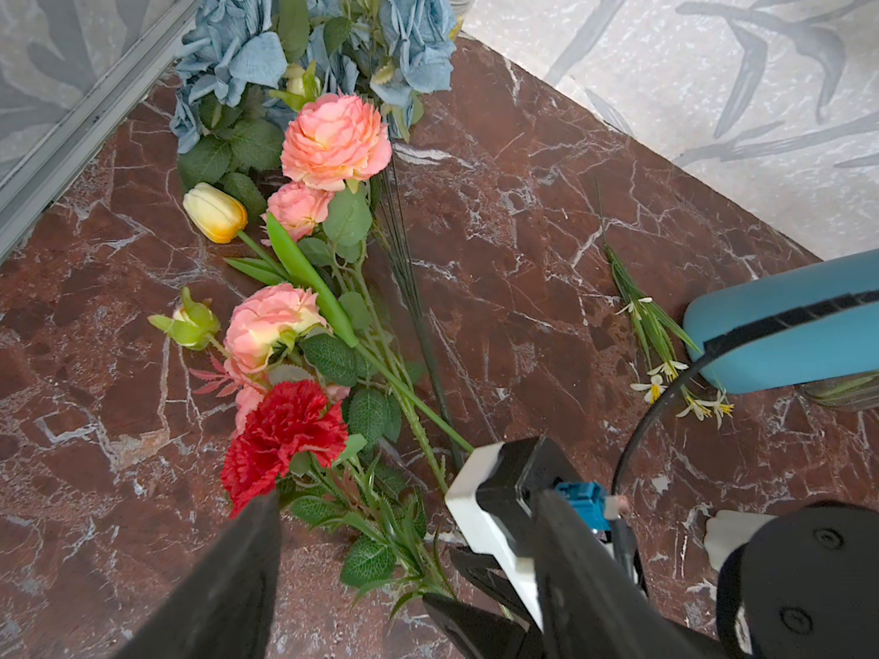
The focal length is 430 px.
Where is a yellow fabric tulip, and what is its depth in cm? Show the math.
Position in the image: (217, 211)
Endpoints: (192, 189), (237, 233)
Apparent span = sqrt((237 - 192)**2 + (233 - 189)**2) = 63 px
True span ~ 4.3 cm
Distance = focal length * true span / apparent span = 430 * 4.3 / 63 = 29.3 cm
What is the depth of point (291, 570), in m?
0.28
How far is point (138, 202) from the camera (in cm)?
32.8
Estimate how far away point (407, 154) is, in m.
0.43
